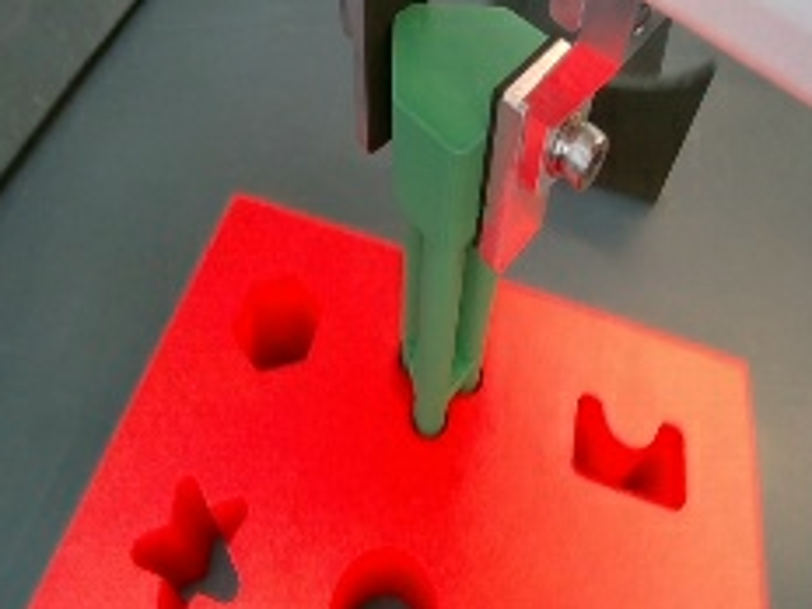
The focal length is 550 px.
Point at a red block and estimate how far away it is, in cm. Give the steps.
Pixel: (544, 547)
Opposite edges: (103, 463), (754, 463)
Size in the image = 754 − 103 = 651 px
Real size ≈ 23.7 cm
Distance from the camera = focal length × real size / size in the image = 550 × 23.7 / 651 = 20.0 cm
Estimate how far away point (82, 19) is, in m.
0.352
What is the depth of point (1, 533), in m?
0.224
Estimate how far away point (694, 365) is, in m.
0.222
